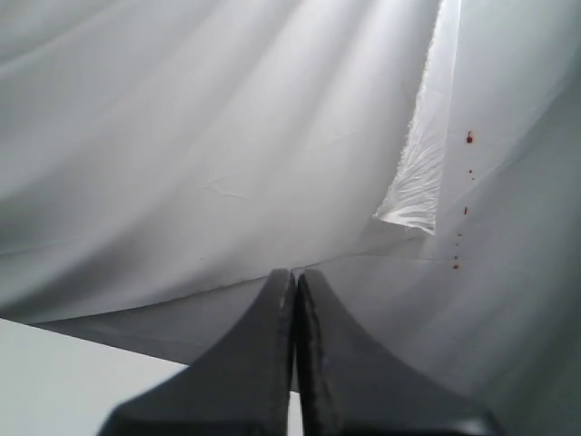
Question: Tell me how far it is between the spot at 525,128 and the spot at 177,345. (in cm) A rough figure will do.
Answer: 85 cm

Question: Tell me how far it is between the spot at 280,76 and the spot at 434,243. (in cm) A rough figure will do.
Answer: 43 cm

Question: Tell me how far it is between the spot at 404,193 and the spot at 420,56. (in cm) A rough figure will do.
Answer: 24 cm

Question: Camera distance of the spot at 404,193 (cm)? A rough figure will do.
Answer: 79 cm

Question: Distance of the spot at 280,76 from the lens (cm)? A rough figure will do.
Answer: 83 cm

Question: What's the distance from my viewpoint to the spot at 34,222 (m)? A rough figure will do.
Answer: 1.03 m

